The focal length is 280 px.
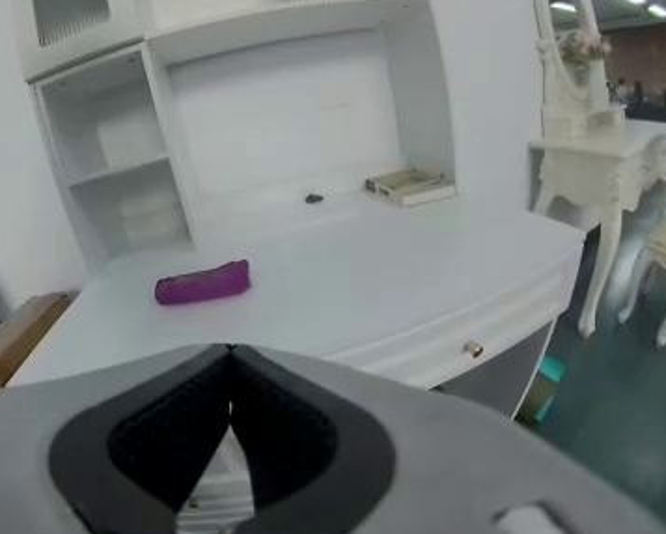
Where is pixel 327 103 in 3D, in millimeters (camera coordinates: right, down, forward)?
(8, -481, 770)

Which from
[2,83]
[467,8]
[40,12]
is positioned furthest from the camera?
[467,8]

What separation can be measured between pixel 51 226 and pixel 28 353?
40.4 centimetres

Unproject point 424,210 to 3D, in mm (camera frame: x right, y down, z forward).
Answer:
(220, -127, 686)

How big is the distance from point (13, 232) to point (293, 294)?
0.96 m

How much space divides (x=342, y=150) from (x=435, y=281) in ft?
1.84

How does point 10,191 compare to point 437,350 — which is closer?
point 437,350

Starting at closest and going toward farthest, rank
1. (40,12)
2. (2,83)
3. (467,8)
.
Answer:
(40,12)
(2,83)
(467,8)

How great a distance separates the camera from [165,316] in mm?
409

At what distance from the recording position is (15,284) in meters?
0.60

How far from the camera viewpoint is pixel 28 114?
0.41 m

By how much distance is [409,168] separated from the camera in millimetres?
915

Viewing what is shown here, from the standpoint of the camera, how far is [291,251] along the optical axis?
580 mm

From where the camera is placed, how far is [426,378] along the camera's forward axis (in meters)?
0.45

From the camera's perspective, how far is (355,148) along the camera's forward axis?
2.822 ft

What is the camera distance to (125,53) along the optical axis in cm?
34.2

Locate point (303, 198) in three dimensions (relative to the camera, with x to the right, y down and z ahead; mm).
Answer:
(-85, -206, 852)

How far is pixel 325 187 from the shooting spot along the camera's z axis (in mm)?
862

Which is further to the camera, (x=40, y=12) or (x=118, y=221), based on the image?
(x=118, y=221)

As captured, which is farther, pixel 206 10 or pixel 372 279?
pixel 206 10

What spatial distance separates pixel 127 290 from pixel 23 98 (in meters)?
0.70

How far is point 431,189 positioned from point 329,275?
41.1 centimetres

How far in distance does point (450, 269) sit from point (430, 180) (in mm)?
413
